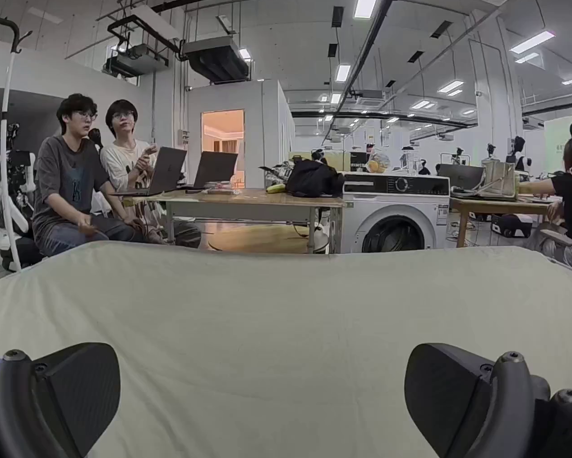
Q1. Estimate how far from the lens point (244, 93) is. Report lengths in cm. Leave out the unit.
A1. 557.0

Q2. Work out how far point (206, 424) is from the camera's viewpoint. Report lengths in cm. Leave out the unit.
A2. 23.3

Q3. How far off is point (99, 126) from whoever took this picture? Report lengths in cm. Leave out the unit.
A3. 378.6

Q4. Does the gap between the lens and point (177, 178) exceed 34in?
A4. yes

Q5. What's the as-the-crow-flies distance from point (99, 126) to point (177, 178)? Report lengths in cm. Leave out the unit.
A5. 428.1

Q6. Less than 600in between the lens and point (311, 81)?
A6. yes

